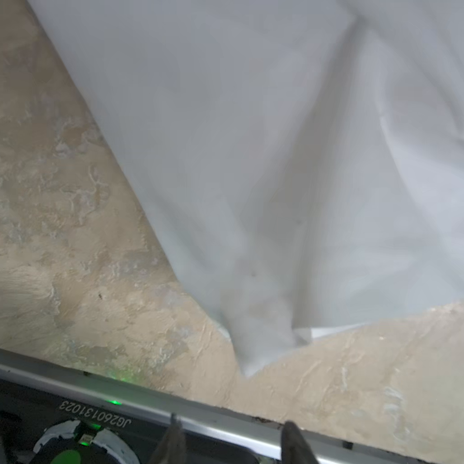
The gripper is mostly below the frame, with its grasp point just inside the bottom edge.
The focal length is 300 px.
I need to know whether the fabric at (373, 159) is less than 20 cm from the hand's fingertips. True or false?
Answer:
True.
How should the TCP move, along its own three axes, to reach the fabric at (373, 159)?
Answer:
Right: 5.3 cm, up: 6.9 cm and forward: 5.5 cm.
